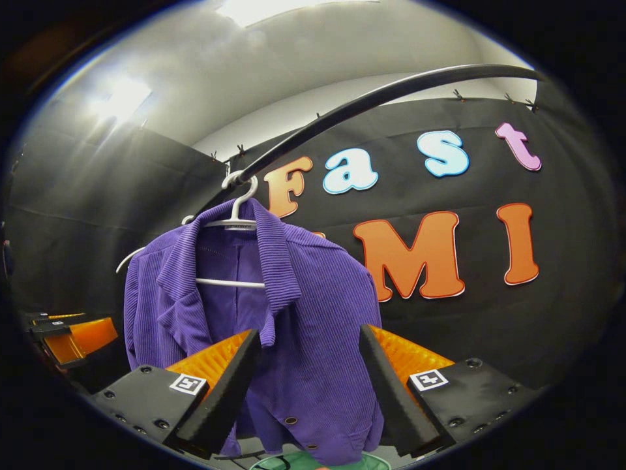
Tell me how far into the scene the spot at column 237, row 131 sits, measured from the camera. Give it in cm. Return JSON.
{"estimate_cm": 201.9}

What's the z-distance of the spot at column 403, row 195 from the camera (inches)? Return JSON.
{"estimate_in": 28.5}

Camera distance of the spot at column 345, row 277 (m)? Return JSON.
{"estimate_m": 0.275}

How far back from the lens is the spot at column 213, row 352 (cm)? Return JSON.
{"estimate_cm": 9.9}

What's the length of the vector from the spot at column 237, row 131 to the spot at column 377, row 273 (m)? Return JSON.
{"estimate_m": 2.273}

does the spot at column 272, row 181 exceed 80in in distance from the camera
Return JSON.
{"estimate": false}

